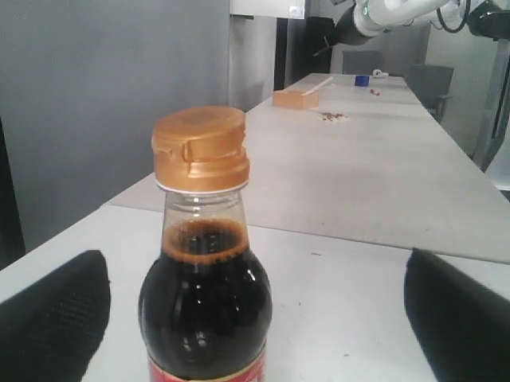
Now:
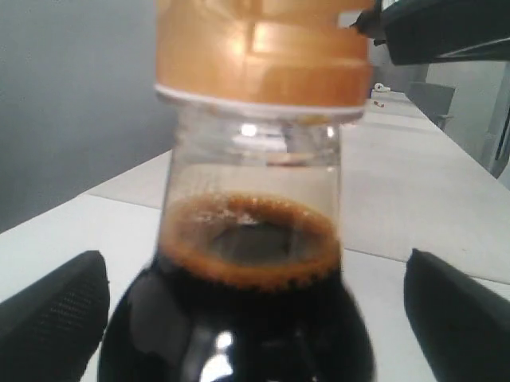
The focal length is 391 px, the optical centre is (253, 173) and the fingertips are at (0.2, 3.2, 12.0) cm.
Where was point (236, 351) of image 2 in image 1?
[200, 291]
